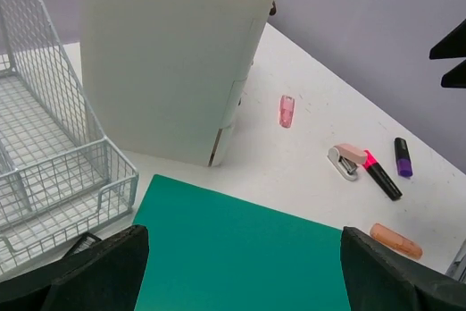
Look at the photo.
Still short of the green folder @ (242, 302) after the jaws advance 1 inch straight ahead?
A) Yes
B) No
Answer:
A)
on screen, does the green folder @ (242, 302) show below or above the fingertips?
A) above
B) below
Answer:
B)
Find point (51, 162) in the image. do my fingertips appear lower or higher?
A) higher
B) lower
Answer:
B)
